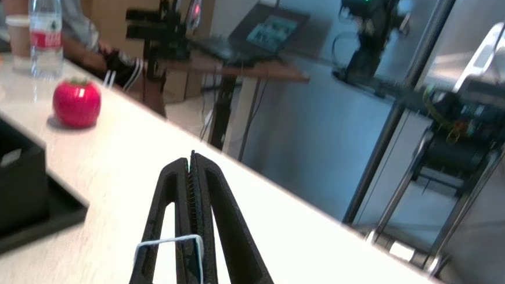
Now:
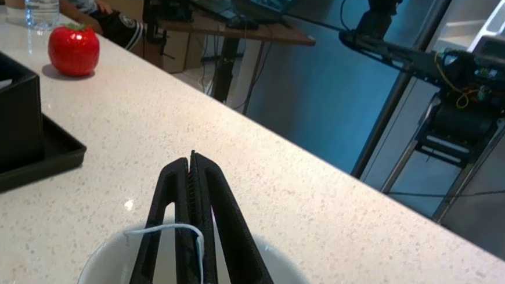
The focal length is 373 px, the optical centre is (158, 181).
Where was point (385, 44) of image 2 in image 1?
[377, 80]
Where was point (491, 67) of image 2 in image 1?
[479, 103]
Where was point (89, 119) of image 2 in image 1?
[91, 172]
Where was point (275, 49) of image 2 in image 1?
[271, 86]
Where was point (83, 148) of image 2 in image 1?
[86, 205]
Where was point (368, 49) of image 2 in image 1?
[361, 83]
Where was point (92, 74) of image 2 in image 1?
[94, 124]
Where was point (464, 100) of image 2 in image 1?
[454, 134]
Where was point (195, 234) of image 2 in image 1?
on the gripper
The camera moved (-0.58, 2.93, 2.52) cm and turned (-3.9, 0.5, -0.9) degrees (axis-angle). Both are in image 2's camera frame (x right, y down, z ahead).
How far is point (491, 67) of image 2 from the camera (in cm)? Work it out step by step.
Match in image 1: (479, 103)
Lens distortion: too large to triangulate
Estimated depth ≈ 80.2 cm
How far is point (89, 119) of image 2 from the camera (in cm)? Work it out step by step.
Match in image 1: (91, 172)
Lens distortion: small
Without the rotation = (91, 172) rotated by (3.9, -0.5, 0.9) degrees = (88, 145)
Disparity in y = 145 − 119 = 26 px
Pixels from centre = 145 − 181 = -36 px
Depth = (focal length × move down − pixels from centre × move ahead) / disparity = (373 × 2.93 − (-36) × 2.52) / 26 = (1092.89 − (-90.72)) / 26 = 1183.61 / 26 = 45.5 cm
